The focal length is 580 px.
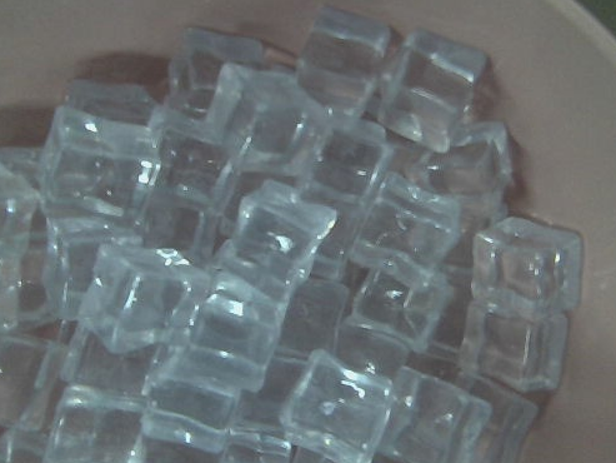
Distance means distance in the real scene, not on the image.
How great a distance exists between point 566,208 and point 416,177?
42mm

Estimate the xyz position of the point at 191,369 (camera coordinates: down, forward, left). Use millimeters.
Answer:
(36, 152, 30)

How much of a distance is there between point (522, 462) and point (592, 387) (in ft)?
0.107

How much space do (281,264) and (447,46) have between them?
0.072 meters

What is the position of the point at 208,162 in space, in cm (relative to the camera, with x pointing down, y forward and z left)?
(-1.9, 15.5, 2.7)

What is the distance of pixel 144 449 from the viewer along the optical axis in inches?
6.19

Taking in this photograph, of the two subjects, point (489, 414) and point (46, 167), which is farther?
point (489, 414)

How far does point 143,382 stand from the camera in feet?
0.510

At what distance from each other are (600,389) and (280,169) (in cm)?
10.5

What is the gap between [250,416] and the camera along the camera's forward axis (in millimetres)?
157

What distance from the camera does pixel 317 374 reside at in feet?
0.522

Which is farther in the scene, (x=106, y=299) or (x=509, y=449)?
(x=509, y=449)

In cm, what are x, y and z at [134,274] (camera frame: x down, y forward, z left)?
(1.1, 14.8, 4.4)

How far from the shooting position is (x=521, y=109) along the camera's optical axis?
0.153m

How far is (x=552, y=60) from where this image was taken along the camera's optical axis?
0.128 m

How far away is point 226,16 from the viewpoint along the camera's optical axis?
0.157m

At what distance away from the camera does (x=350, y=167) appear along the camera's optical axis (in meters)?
0.157

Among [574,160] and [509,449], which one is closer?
[574,160]

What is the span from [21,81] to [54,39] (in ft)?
0.048

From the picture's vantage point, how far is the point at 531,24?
0.404 feet

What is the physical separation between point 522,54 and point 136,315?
4.50 inches
